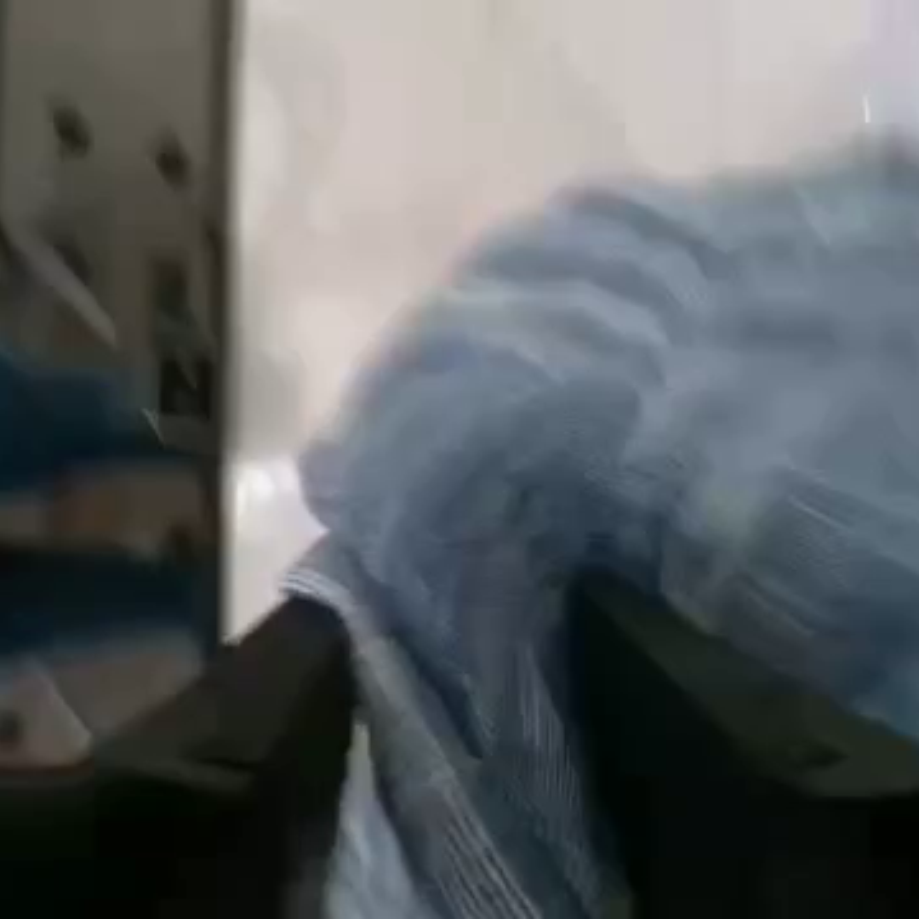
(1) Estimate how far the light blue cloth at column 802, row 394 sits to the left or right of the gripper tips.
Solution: Right 5.2 centimeters
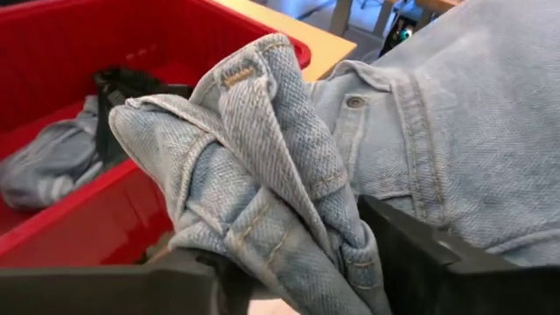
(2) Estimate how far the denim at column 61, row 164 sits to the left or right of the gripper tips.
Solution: Left 31.6 centimeters
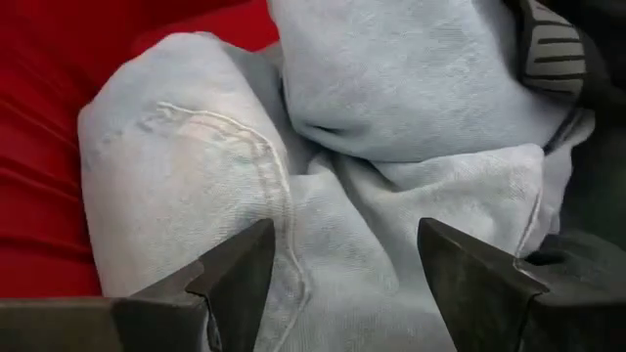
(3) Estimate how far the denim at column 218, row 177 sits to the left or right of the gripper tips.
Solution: Left 4.6 centimeters
